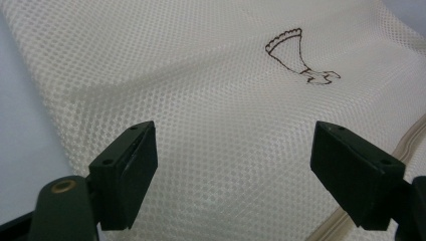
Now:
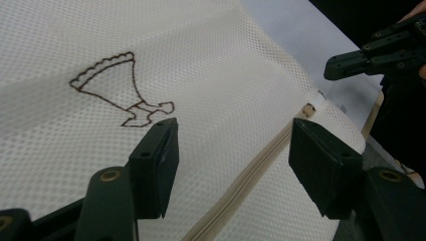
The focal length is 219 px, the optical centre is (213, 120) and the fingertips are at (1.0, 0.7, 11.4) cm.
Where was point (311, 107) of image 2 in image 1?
out of view
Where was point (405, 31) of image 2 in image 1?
out of view
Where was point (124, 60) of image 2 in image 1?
[295, 35]
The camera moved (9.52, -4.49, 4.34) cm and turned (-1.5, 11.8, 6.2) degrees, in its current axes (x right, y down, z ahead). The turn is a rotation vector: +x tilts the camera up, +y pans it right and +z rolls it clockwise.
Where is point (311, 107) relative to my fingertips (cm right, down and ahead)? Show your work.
In image 1: out of view, so can't triangulate
Depth by eye ≈ 25.0 cm
Right of the camera ≈ 11.3 cm
Down from the camera ≈ -1.6 cm
Offset = (right, down, depth) - fingertips = (11.3, -1.6, 25.0) - (1.0, 0.7, 11.4) = (10.3, -2.3, 13.6) cm
Would closing now pinch that exact spot? no
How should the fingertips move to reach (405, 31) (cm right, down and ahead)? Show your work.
In image 1: out of view, so can't triangulate
Depth by eye ≈ 23.0 cm
Right of the camera ≈ 20.4 cm
Down from the camera ≈ -9.5 cm
Offset = (right, down, depth) - fingertips = (20.4, -9.5, 23.0) - (1.0, 0.7, 11.4) = (19.4, -10.2, 11.6) cm
Would closing now pinch that exact spot? no
